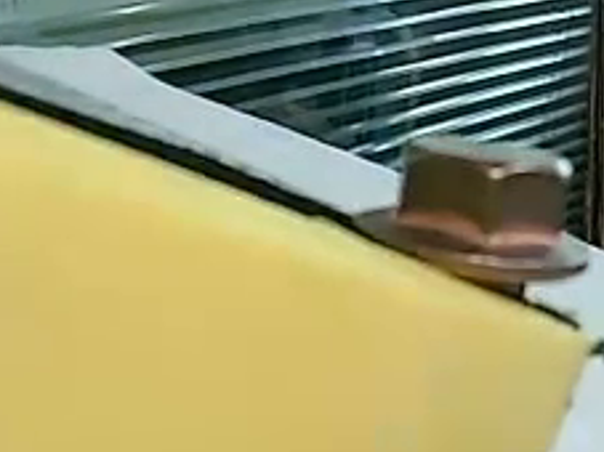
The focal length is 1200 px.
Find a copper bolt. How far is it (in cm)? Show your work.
Pixel: (480, 211)
Opposite edges: (468, 276), (485, 145)
Apparent size = sqrt((485 - 468)^2 + (276 - 145)^2) = 132 px
Physical size ≈ 1.2 cm
Depth = focal length * physical size / apparent size = 1200 * 1.2 / 132 = 10.9 cm
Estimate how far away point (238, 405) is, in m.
0.080
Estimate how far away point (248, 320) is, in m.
0.078
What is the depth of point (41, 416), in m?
0.069
